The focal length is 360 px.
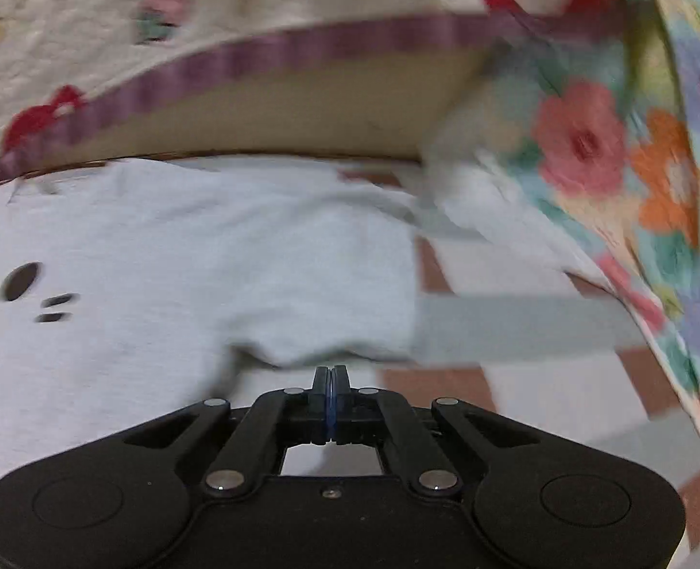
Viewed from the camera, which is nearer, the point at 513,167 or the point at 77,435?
the point at 77,435

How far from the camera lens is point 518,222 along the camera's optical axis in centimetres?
31.5

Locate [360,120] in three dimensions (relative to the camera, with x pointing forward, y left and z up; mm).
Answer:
(384, -14, 188)

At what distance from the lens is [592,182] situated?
348mm

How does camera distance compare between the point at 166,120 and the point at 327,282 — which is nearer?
the point at 327,282

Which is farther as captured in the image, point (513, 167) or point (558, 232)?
point (513, 167)

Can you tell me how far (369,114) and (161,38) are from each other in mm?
255

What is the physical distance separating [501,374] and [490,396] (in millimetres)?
18

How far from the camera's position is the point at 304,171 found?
0.353 meters

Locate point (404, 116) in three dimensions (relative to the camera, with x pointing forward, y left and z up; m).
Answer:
(0.384, -0.065, 0.195)

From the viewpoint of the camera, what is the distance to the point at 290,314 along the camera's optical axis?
0.211 metres

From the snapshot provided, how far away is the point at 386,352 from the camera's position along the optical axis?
0.196 meters

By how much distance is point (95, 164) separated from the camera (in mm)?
362

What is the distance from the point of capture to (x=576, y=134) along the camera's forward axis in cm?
34.7

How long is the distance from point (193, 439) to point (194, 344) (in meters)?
0.130

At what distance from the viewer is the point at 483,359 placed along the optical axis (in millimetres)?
198

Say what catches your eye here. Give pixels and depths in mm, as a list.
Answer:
- cream quilt [95, 31]: 255 mm
- floral cloth [627, 176]: 324 mm

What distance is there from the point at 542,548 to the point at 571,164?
0.451 meters
